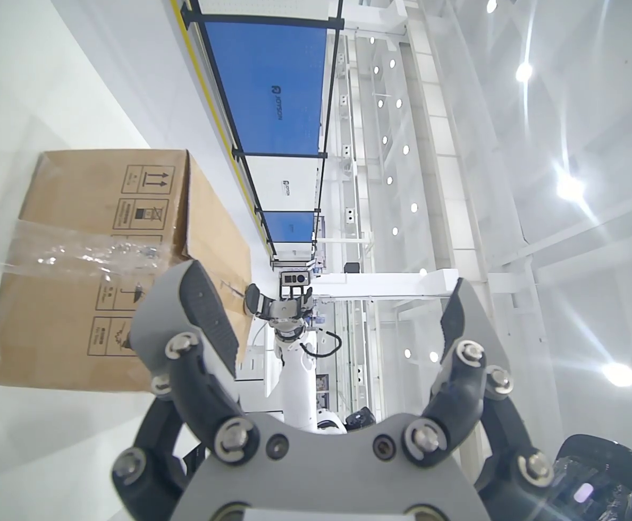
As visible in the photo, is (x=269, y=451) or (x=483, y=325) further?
(x=483, y=325)

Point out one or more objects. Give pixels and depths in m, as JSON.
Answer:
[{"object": "box", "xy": [92, 244], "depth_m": 0.238}]

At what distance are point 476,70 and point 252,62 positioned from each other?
5.330 m

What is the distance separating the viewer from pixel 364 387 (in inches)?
265.26

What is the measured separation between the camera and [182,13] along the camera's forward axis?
1.804m

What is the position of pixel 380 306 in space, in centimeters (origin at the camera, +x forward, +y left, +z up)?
(731.7, -190.7, -135.5)

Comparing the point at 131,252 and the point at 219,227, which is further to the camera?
the point at 219,227

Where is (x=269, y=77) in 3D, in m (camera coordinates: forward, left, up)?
(2.303, 0.420, 1.647)

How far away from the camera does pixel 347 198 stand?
23.914ft

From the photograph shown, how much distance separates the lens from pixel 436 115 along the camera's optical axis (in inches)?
228.92

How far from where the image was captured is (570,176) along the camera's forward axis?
3.350m

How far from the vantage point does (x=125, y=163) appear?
0.265 metres

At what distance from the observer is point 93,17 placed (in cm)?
105.0

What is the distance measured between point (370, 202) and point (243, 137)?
5.116 metres

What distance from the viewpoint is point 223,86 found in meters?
2.405

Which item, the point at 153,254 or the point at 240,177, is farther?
the point at 240,177

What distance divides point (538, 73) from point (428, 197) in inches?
118.53

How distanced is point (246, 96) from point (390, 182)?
5827mm
